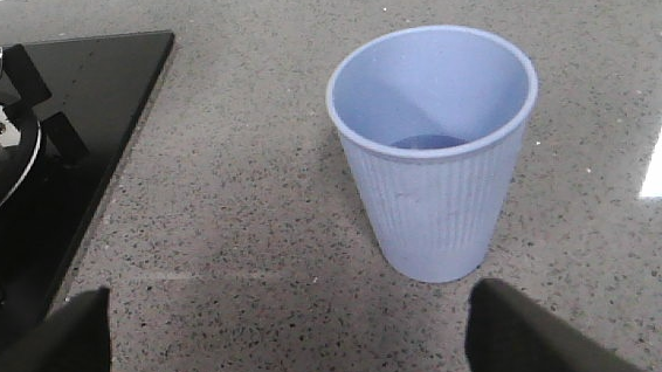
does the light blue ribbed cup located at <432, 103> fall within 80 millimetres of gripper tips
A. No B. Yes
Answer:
A
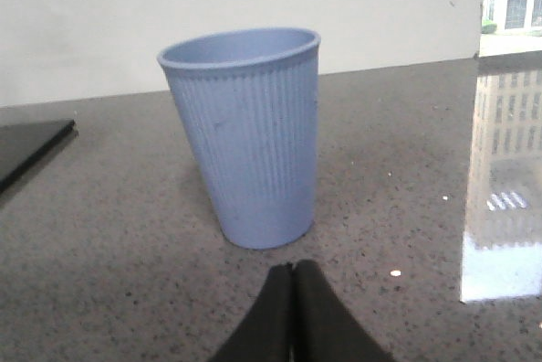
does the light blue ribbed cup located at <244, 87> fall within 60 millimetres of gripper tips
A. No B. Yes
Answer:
A
